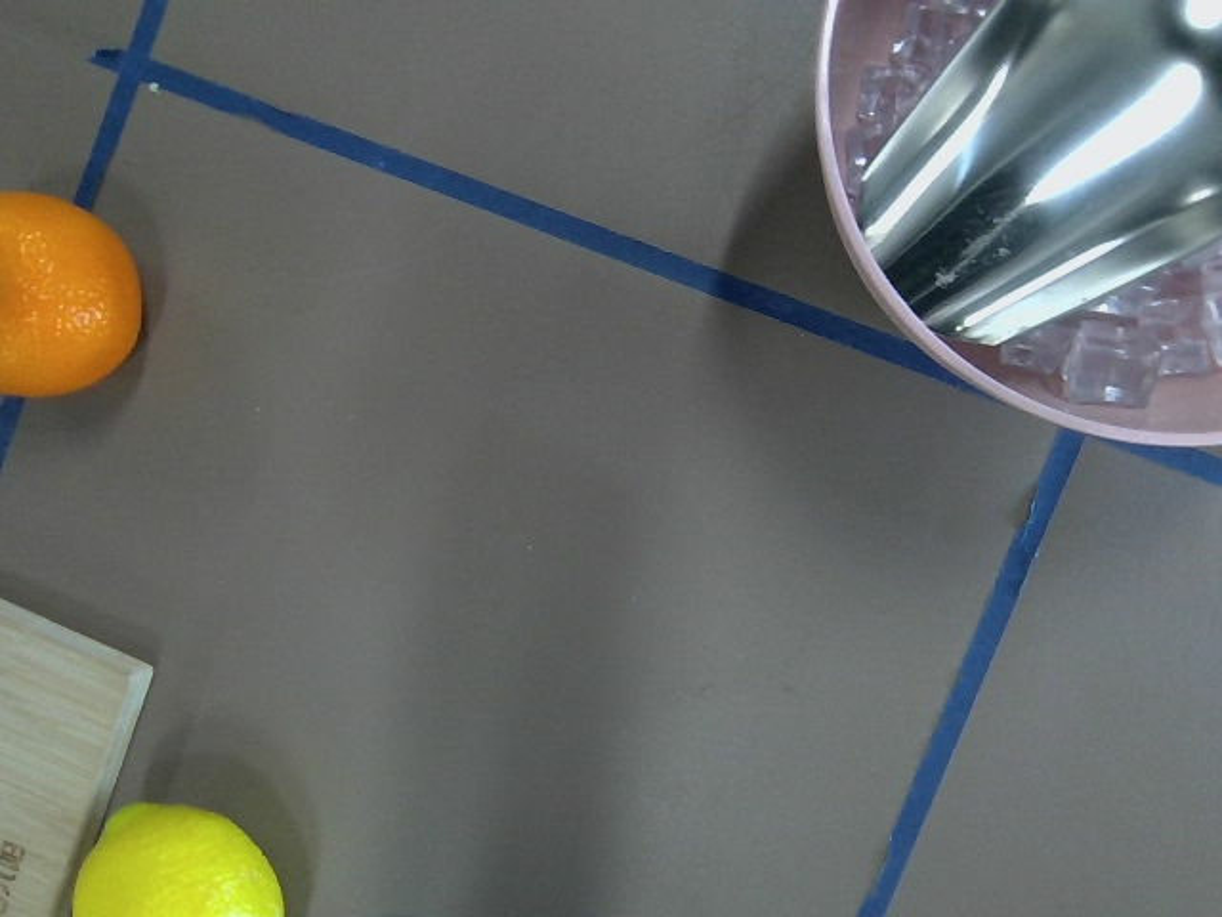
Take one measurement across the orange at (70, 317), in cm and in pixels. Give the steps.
Real span: about 7.1 cm
Edge pixels: (70, 203), (70, 390)
Span in pixels = 390 - 203 = 187 px
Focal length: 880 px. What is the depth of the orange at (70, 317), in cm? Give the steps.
Distance = focal length * real span / span in pixels = 880 * 7.1 / 187 = 33.4 cm
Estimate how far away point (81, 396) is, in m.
0.371
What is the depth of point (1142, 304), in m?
0.290
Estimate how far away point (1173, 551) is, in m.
0.341
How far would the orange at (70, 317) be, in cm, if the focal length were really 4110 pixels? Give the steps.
Distance = focal length * real span / span in pixels = 4110 * 7.1 / 187 = 156.0 cm
